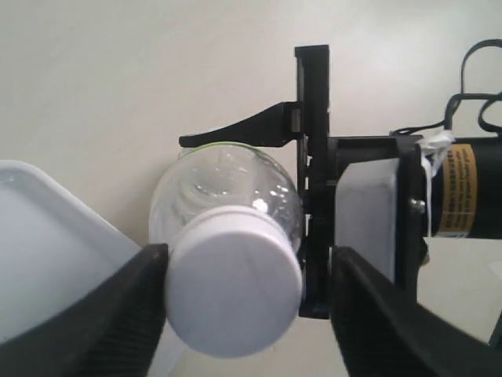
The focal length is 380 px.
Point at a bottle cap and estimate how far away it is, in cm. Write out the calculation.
Pixel: (232, 290)
Endpoints: (233, 206), (233, 356)
Span in pixels = 356 - 206 = 150 px
Actual span ≈ 4.2 cm
Distance = focal length * actual span / span in pixels = 380 * 4.2 / 150 = 10.6 cm
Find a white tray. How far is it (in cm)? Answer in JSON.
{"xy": [60, 249], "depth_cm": 27.7}
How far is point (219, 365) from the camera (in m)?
0.302
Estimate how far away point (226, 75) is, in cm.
35.9
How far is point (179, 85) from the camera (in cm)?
33.9
